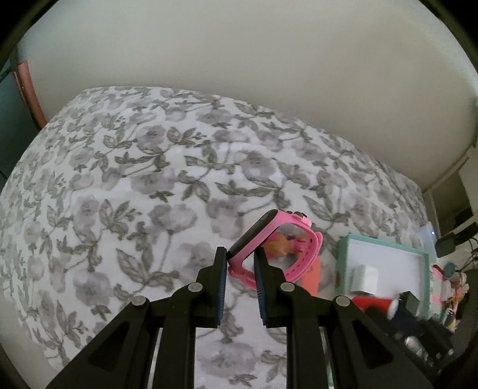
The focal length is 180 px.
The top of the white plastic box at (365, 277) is 2.9 cm above the bed.
